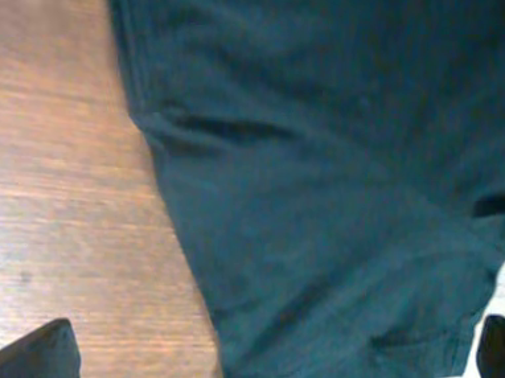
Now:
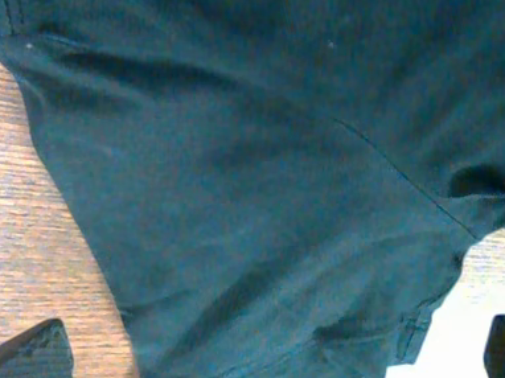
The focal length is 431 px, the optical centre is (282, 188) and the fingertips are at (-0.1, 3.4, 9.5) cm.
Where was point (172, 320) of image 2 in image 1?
[249, 323]
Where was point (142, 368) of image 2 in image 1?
[224, 365]
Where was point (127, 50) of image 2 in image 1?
[220, 115]
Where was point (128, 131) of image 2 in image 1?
[221, 172]
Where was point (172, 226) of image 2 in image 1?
[248, 245]
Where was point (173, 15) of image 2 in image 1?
[250, 88]
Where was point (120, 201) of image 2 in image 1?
[212, 225]
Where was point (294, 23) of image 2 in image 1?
[335, 88]
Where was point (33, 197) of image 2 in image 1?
[151, 223]
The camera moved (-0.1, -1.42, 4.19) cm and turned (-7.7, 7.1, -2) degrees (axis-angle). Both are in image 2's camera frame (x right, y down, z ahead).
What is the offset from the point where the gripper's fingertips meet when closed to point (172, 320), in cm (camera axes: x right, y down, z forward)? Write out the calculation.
Match in image 1: (249, 323)
Lens distortion: small
Corrected for the turn = (249, 323) rotated by (7.7, -7.1, 2) degrees = (193, 261)
Disparity in y = 261 - 320 = -59 px
Pixels from centre = 261 - 188 = 73 px
Depth = (focal length * move down - pixels from centre * move ahead) / disparity = (431 * (-1.42) - 73 * 4.19) / (-59) = (-612.02 - 305.87) / (-59) = -917.89 / (-59) = 15.6 cm
Right of the camera = (x - centre x) * depth / focal length = (172 - 282) * 15.6 / 431 = -4.0 cm
Down from the camera = (y - centre y) * depth / focal length = (320 - 188) * 15.6 / 431 = 4.8 cm
From the fingertips = (right, down, depth) - fingertips = (-4.0, 4.8, 15.6) - (-0.1, 3.4, 9.5) = (-3.9, 1.4, 6.1) cm
Between the fingers? no
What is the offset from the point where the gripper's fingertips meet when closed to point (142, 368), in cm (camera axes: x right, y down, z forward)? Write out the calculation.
Match in image 1: (224, 365)
Lens distortion: small
Corrected for the turn = (224, 365) rotated by (7.7, -7.1, 2) degrees = (167, 301)
Disparity in y = 301 - 368 = -67 px
Pixels from centre = 301 - 188 = 113 px
Depth = (focal length * move down - pixels from centre * move ahead) / disparity = (431 * (-1.42) - 113 * 4.19) / (-67) = (-612.02 - 473.47) / (-67) = -1085.49 / (-67) = 16.2 cm
Right of the camera = (x - centre x) * depth / focal length = (142 - 282) * 16.2 / 431 = -5.3 cm
Down from the camera = (y - centre y) * depth / focal length = (368 - 188) * 16.2 / 431 = 6.8 cm
From the fingertips = (right, down, depth) - fingertips = (-5.3, 6.8, 16.2) - (-0.1, 3.4, 9.5) = (-5.2, 3.4, 6.7) cm
Between the fingers? no
